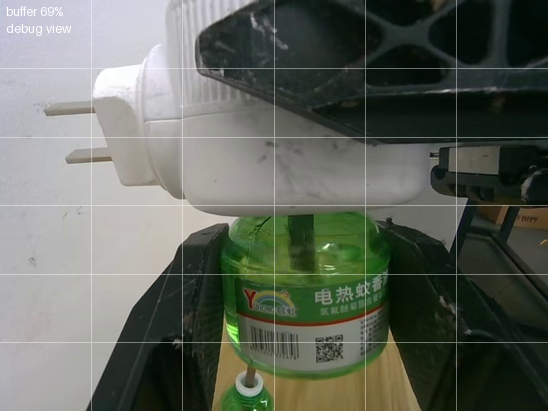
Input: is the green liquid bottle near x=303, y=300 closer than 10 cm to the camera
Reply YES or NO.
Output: YES
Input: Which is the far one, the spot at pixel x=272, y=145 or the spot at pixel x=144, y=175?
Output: spot at pixel x=144, y=175
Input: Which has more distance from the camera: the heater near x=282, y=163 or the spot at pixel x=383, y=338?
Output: spot at pixel x=383, y=338
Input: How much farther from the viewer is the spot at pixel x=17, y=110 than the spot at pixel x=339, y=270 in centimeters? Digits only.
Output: 19.5
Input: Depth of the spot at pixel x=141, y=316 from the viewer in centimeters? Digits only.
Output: 6.1
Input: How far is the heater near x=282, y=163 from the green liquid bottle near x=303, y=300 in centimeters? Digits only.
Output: 2.9
